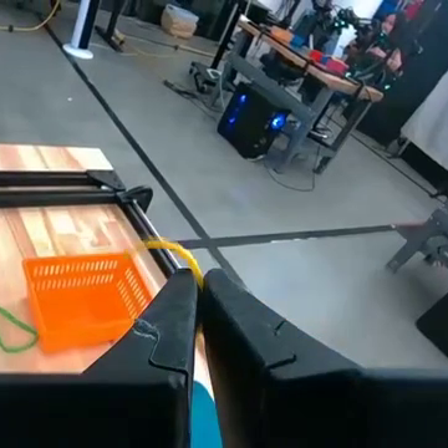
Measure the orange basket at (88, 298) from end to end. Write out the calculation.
Actual span ≈ 15.3 cm
Opposite edges: (30, 307), (145, 287)
Apparent span = √((145 - 30)² + (307 - 287)²) = 117 px
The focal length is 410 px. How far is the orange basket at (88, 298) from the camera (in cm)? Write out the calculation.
Depth = focal length · actual span / apparent span = 410 · 15.3 / 117 = 53.6 cm
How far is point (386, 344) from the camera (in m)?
2.156
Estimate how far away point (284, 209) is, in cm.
291.2
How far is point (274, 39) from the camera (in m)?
3.281
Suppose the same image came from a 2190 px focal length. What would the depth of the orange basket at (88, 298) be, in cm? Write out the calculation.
Depth = focal length · actual span / apparent span = 2190 · 15.3 / 117 = 286.4 cm
